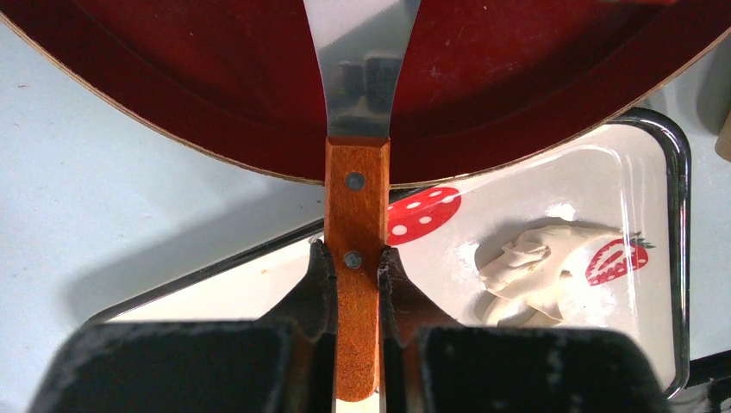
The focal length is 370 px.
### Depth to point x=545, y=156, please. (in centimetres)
17.9 cm.

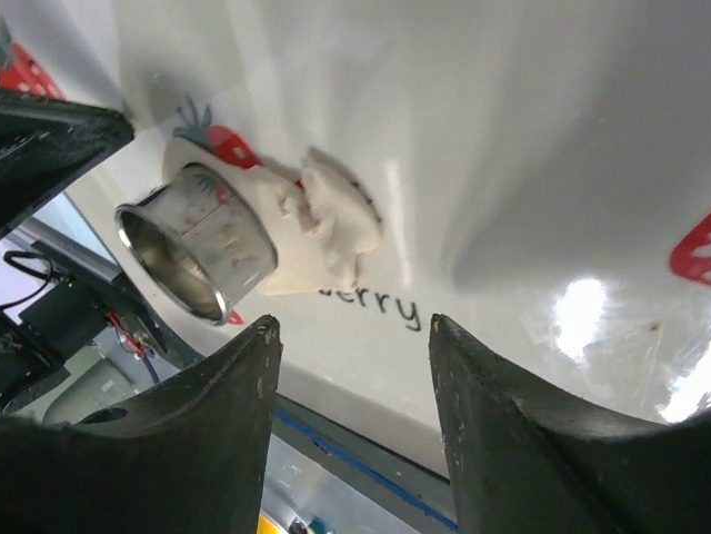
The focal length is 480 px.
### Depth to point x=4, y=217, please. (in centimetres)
19.5 cm.

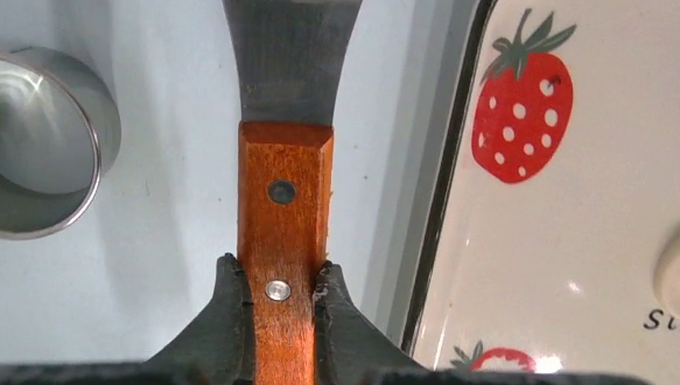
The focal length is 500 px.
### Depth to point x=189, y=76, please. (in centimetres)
18.0 cm.

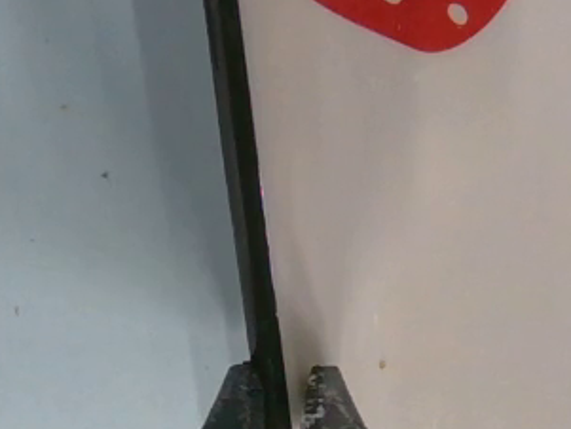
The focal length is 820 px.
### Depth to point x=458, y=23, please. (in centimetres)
13.6 cm.

